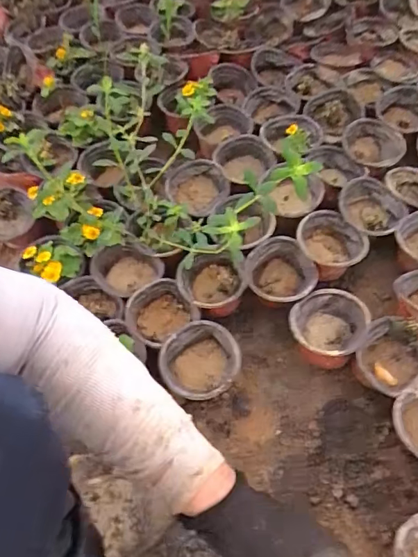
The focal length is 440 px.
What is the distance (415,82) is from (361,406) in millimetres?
604

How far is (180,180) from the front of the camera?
2.425 ft

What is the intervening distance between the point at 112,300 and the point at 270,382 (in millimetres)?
253

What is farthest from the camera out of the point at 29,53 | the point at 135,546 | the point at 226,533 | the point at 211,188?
the point at 29,53

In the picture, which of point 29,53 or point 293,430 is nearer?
point 293,430

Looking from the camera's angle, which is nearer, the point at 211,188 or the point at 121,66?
the point at 211,188

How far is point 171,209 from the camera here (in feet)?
2.152

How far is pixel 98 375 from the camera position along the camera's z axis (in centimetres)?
33.4

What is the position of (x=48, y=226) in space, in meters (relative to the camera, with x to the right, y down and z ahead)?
(-0.258, -0.084, 0.713)

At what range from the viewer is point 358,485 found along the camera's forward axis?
0.544 meters

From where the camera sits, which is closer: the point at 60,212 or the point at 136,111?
the point at 60,212

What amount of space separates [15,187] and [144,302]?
33.3cm

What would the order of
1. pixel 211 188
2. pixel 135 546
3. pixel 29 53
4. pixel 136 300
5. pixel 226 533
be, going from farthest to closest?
1. pixel 29 53
2. pixel 211 188
3. pixel 136 300
4. pixel 135 546
5. pixel 226 533

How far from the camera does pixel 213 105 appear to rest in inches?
30.13

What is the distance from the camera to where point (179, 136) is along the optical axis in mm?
672

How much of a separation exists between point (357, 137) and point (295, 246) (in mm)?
286

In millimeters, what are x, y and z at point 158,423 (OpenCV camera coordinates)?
(-38, 108, 331)

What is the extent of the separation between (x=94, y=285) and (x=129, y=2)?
0.856 metres

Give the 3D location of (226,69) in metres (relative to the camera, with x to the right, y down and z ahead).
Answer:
(0.034, -0.396, 0.838)

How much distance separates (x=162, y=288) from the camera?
0.638m

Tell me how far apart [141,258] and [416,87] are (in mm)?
576

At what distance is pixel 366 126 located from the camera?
0.767 metres

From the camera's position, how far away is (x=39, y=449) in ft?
0.719
